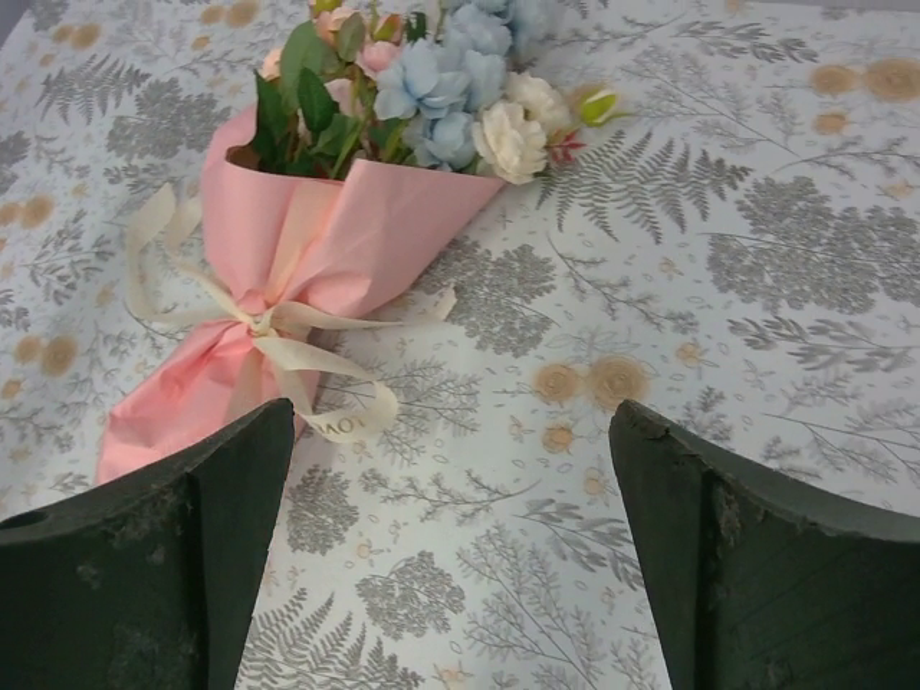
1. Which is closest to the gripper fingers — the pink paper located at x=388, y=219 or the pale blue bloom located at x=426, y=82? Reply in plain English.
The pink paper, it's closer.
